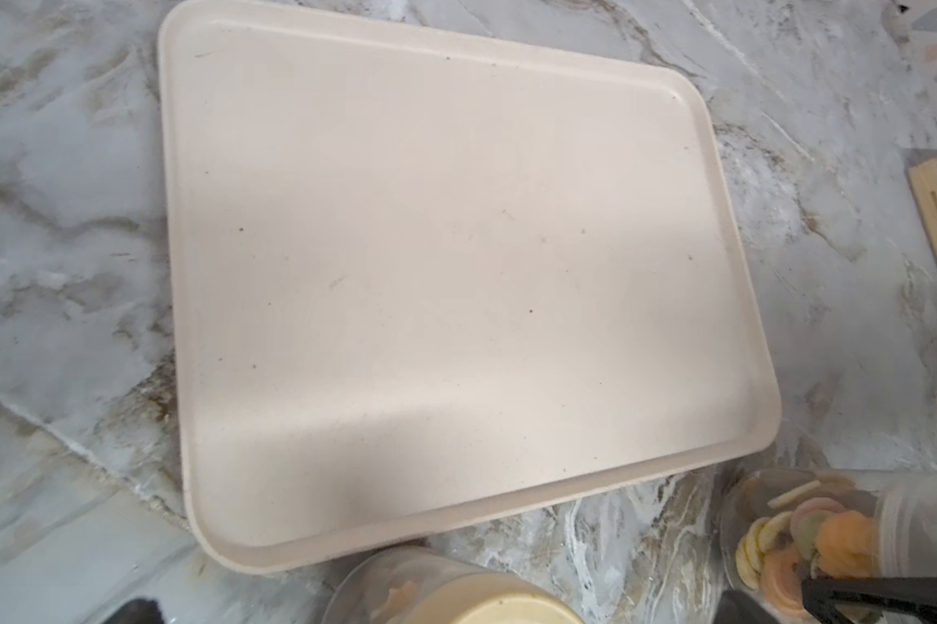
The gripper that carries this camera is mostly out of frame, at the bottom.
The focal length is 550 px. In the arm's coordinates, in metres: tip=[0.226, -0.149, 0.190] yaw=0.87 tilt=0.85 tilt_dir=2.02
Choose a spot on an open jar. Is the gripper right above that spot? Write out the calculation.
Open jar: at (921, 523)
Going straight down, the gripper lands at: (279, 541)
Offset right in the picture ≈ 0.284 m
Offset up in the picture ≈ 0.004 m
Picture right, in the arm's axes = (cos(yaw), sin(yaw)) = (cos(0.87), sin(0.87)) = (0.645, 0.764)
Picture up, in the arm's axes = (-sin(yaw), cos(yaw)) = (-0.764, 0.645)
Move = offset right × picture right + offset up × picture up = 0.284 × (0.645, 0.764) + 0.004 × (-0.764, 0.645) = (0.180, 0.220) m
Target = tip + move = (0.226, -0.149) + (0.180, 0.220) = (0.406, 0.071) m
Distance to move = √(0.180² + 0.220²) = 0.284 m
Lined up (within 0.02 m)? 0.284 ≥ 0.02, so no
